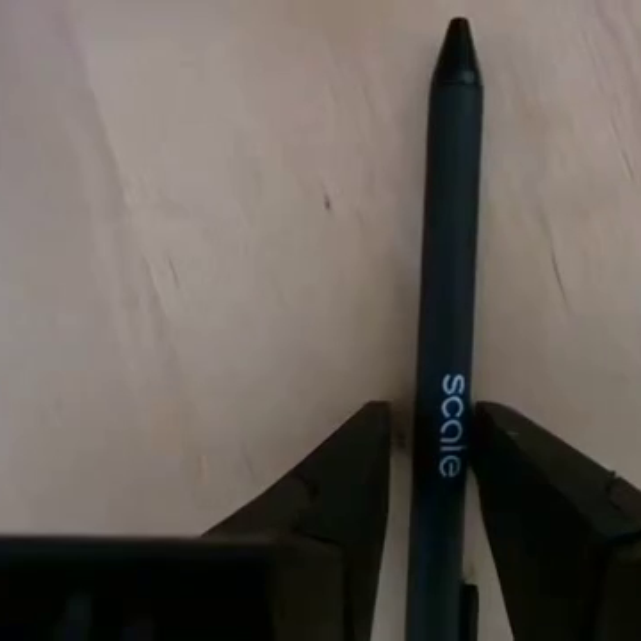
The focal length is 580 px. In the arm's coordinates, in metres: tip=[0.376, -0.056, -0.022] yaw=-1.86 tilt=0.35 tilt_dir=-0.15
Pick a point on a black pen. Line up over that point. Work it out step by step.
Black pen: pixel (444, 408)
Where the gripper would land: (437, 426)
Offset right in the picture ~ 0.000 m
Offset up in the picture ~ 0.006 m
Picture right, in the arm's axes = (cos(yaw), sin(yaw)) = (cos(-1.86), sin(-1.86)) = (-0.285, -0.958)
Picture up, in the arm's axes = (-sin(yaw), cos(yaw)) = (0.958, -0.285)
Move = offset right * picture right + offset up * picture up = 0.000 * (-0.285, -0.958) + 0.006 * (0.958, -0.285) = (0.006, -0.002) m
Target = tip + move = (0.376, -0.056) + (0.006, -0.002) = (0.382, -0.058) m
Distance to move = sqrt(0.006**2 + (-0.002)**2) = 0.006 m
Already lined up (within 0.02 m)? 0.006 < 0.02, so yes
